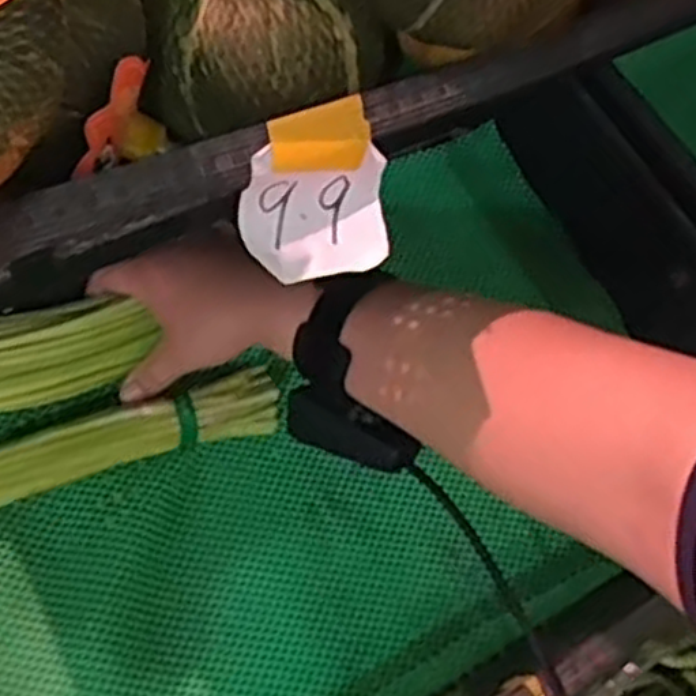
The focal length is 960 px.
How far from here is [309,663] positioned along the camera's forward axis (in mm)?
576

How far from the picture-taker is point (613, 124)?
2.288 feet

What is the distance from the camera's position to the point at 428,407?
44.4 centimetres

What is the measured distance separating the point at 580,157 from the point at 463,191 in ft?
0.293

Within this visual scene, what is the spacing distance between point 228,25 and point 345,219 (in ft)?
0.283

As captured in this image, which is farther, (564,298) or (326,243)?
(564,298)

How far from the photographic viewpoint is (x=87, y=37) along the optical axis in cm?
32.5

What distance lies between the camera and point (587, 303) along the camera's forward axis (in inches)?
28.63

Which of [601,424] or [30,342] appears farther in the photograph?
[30,342]

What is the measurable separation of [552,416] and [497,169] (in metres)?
0.406

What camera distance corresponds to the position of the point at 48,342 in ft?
1.854

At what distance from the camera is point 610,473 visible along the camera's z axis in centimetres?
38.1

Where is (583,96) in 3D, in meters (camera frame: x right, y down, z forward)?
(0.172, -0.185, 0.704)

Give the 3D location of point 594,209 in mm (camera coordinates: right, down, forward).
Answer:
(183, -104, 725)

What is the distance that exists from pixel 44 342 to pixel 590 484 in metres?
0.330

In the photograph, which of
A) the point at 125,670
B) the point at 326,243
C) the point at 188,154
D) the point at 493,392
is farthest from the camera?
the point at 125,670

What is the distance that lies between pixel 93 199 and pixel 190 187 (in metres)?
0.034

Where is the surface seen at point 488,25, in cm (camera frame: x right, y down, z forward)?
(5.2, -12.0, 35.3)

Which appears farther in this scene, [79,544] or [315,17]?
[79,544]

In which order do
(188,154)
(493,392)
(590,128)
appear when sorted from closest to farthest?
(188,154)
(493,392)
(590,128)

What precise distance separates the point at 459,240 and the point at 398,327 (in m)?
0.299

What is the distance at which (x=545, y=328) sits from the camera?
415mm

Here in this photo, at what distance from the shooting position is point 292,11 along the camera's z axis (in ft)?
1.168
